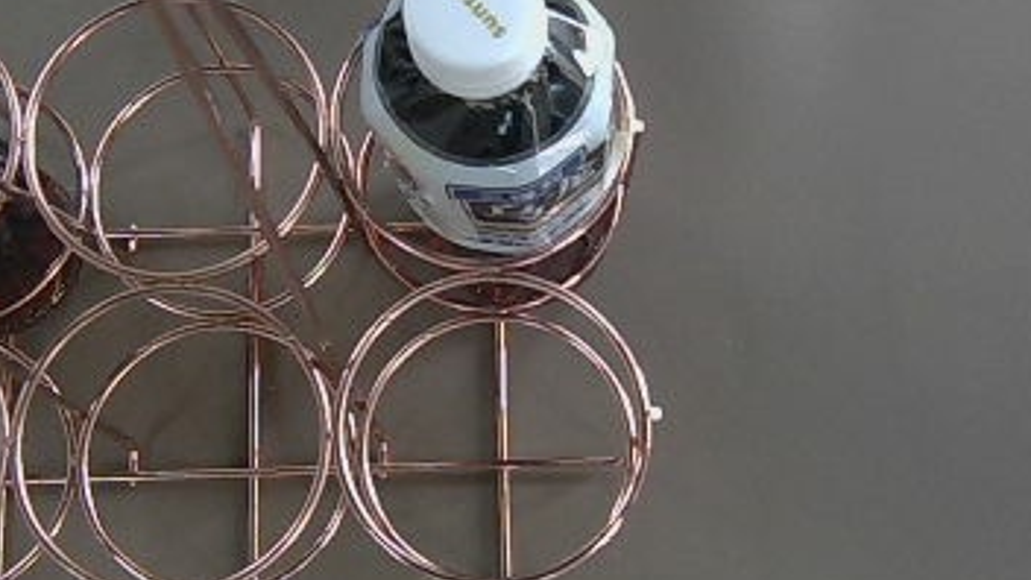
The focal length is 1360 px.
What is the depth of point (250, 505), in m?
0.474
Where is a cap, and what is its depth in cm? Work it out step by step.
Position in the image: (473, 7)
Opposite edges: (409, 35), (543, 1)
Apparent size = sqrt((543 - 409)**2 + (35 - 1)**2) = 138 px
Physical size ~ 3.0 cm
Depth = focal length * physical size / apparent size = 1360 * 3.0 / 138 = 29.6 cm
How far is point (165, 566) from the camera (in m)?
0.471
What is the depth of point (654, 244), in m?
0.499
